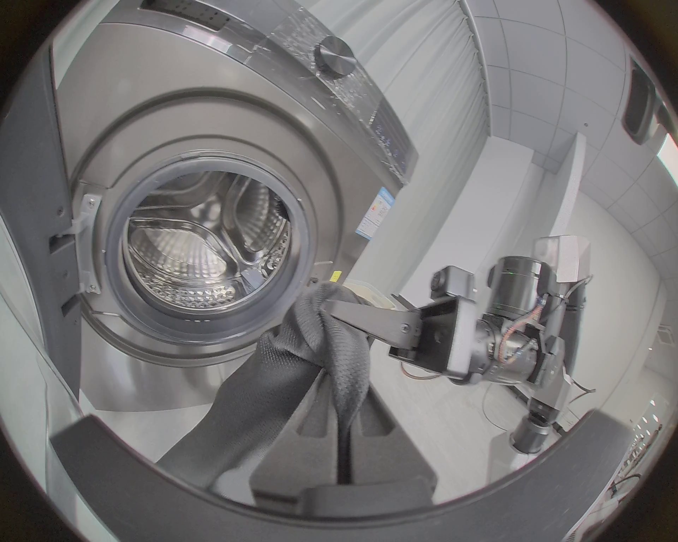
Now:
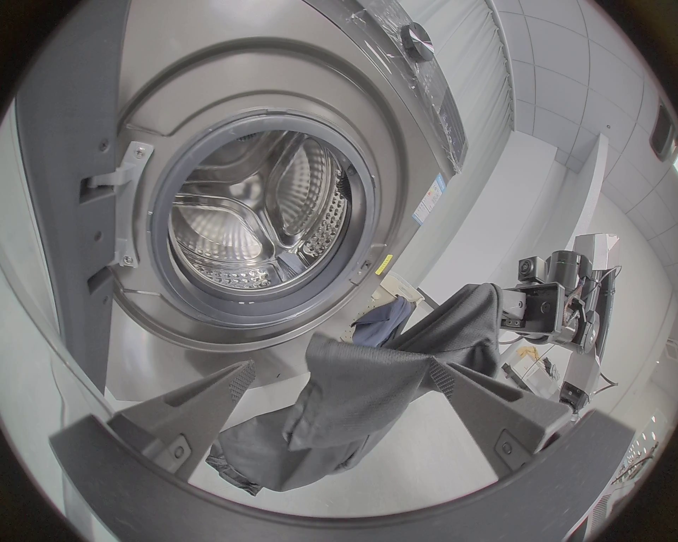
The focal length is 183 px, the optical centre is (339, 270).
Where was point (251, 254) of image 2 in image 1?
[216, 271]
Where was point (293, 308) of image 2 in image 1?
[244, 325]
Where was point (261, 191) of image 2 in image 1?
[220, 212]
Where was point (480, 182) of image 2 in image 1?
[456, 188]
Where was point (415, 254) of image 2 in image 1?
[392, 262]
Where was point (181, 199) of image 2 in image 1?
[147, 223]
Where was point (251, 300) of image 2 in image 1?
[207, 318]
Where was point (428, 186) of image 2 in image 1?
[370, 201]
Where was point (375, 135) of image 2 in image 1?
[299, 160]
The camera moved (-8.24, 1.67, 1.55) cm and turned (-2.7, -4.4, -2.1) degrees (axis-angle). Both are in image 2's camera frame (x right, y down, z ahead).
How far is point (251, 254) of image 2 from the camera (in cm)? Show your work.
Match in image 1: (216, 271)
Lens distortion: too large to triangulate
Estimated depth ≈ 53.4 cm
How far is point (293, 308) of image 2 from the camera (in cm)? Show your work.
Match in image 1: (244, 325)
Lens distortion: too large to triangulate
Estimated depth ≈ 33.7 cm
